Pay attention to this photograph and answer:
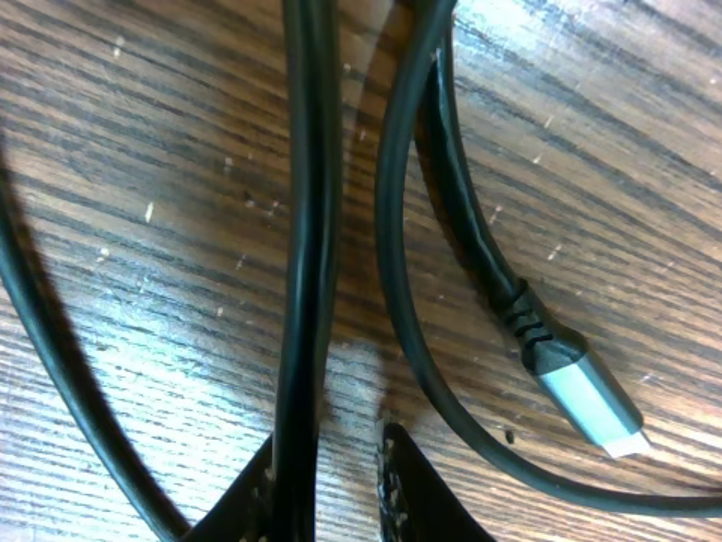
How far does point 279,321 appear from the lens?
0.083 meters

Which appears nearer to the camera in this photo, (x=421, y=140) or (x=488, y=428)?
(x=421, y=140)

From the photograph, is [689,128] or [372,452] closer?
[689,128]

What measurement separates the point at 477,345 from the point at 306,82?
0.053 m

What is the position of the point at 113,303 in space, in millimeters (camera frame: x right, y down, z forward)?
(-41, 5, 79)

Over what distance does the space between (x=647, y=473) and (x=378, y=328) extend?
0.235 feet

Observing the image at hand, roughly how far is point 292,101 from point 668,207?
0.062 meters

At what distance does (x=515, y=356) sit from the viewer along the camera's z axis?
0.091m

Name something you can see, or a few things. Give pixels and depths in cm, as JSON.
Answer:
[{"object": "silver plug", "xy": [590, 407], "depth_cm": 8.8}]

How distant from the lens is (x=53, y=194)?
71 millimetres

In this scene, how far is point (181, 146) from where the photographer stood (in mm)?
69

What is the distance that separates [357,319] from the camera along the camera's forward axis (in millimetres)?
84

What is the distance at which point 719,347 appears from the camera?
9.3 cm

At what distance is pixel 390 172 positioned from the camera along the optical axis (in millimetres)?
71

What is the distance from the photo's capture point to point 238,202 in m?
0.074

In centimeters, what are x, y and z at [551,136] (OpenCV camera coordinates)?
(2.8, -2.0, 7.3)

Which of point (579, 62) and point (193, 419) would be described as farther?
point (193, 419)
